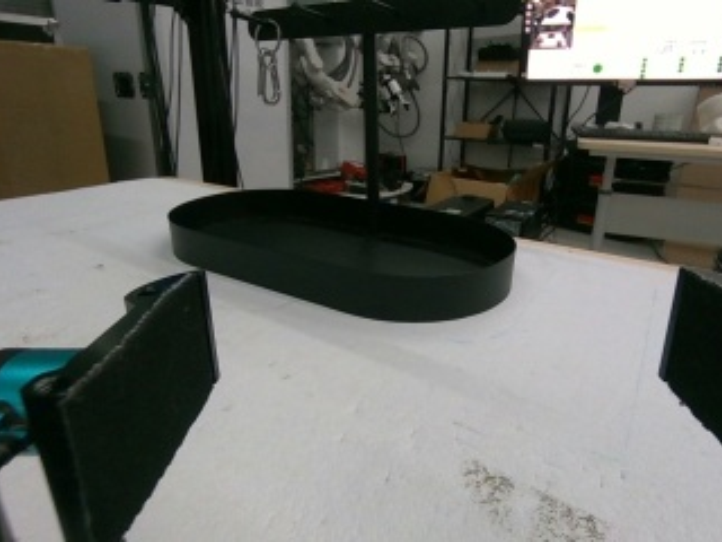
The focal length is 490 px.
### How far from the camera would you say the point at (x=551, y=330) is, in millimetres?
281

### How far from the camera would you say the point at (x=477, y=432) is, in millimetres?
199

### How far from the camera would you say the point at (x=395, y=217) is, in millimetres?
437

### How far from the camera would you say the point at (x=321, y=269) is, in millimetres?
303

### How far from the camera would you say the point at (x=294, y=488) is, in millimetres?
173

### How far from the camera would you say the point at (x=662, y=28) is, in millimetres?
1390

